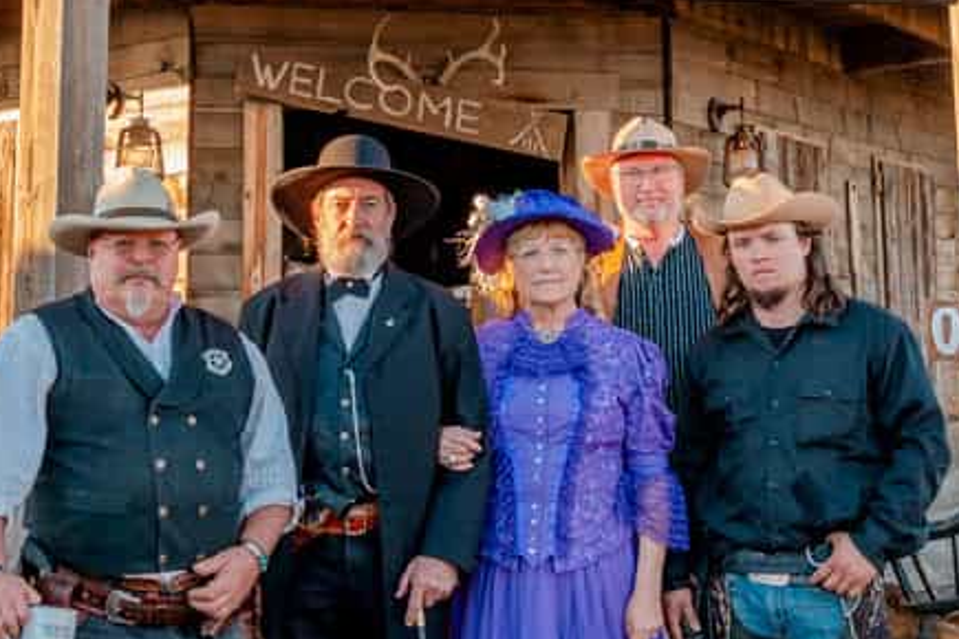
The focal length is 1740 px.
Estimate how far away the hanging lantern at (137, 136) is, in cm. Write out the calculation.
Edge pixels: (140, 102), (140, 170)
Real size ≈ 29.2 cm
Size in pixels = 170 − 102 = 68 px
Distance = focal length × real size / size in pixels = 1740 × 29.2 / 68 = 747.2 cm
